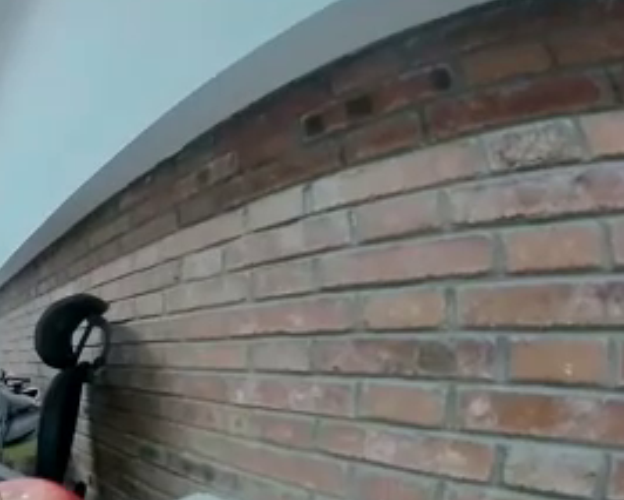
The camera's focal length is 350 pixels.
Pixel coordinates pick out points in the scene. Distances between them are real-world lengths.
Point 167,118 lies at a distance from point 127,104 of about 0.134 m.
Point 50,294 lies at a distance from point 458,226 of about 1.293 m.
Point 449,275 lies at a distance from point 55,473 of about 0.713 m.
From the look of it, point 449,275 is 0.458 m from the camera.
